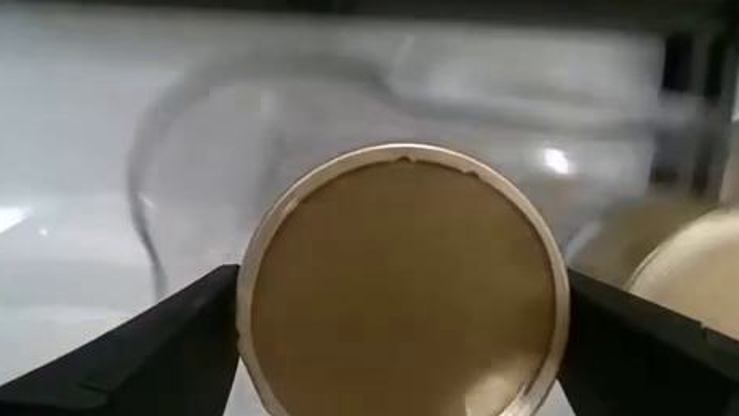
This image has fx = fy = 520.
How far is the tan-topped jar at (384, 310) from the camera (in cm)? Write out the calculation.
Physical span ≈ 5.9 cm
Edges: (237, 310), (568, 310)
Span in pixels = 568 − 237 = 331 px
Distance from the camera = focal length × physical span ÷ span in pixels = 520 × 5.9 ÷ 331 = 9.3 cm
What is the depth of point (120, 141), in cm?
21.1
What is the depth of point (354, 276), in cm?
9.2
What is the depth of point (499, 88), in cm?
21.1
